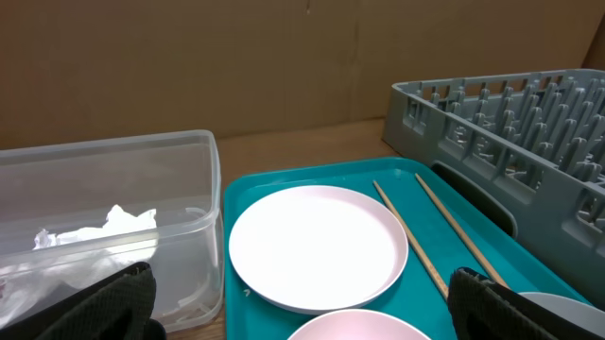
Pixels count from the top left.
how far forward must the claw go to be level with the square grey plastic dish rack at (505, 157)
24.8 cm
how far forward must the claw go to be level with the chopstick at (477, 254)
18.0 cm
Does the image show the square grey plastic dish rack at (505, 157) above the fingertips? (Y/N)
Y
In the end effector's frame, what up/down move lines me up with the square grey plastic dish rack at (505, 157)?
down 6.6 cm
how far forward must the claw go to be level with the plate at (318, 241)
20.4 cm
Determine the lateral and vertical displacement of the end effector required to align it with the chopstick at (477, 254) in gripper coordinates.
right 18.5 cm, down 14.9 cm
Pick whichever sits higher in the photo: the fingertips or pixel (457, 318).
the fingertips
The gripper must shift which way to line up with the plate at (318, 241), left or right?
right
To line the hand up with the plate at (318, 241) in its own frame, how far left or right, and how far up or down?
right 1.7 cm, down 15.0 cm
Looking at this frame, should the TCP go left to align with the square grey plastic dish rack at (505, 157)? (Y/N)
N
